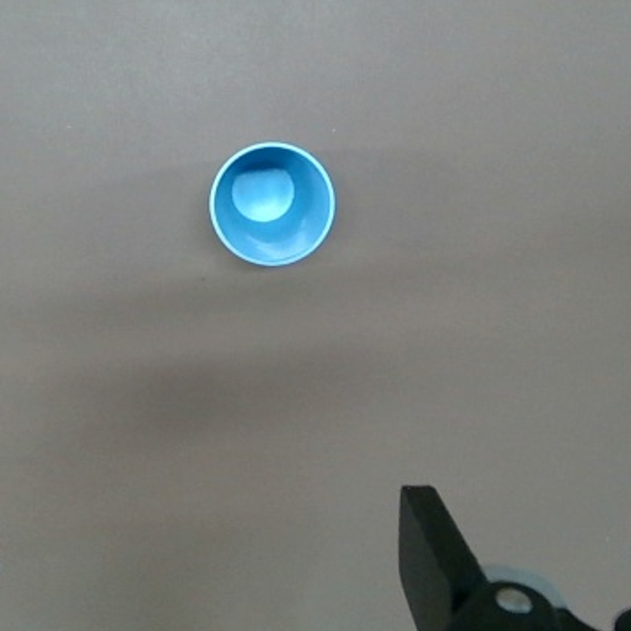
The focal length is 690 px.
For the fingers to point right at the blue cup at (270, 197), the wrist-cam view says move up.
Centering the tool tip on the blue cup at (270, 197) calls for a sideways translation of three centimetres right.
